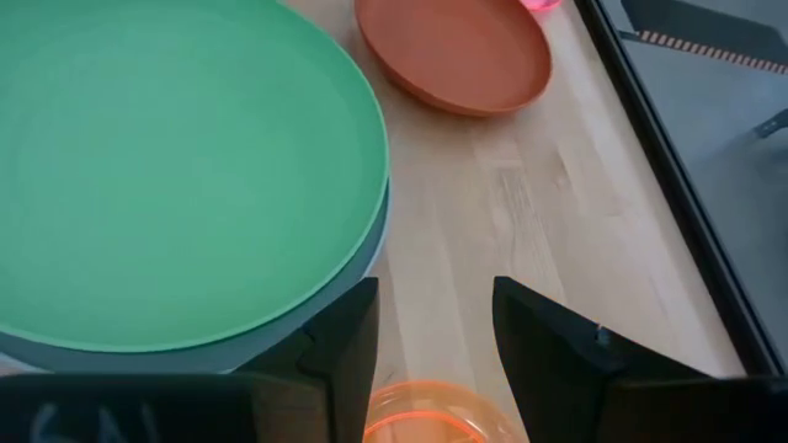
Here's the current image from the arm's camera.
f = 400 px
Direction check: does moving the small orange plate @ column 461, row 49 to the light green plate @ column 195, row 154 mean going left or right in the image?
left

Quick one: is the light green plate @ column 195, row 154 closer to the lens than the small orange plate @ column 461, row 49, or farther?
closer

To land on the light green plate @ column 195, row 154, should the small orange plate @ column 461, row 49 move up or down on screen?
down

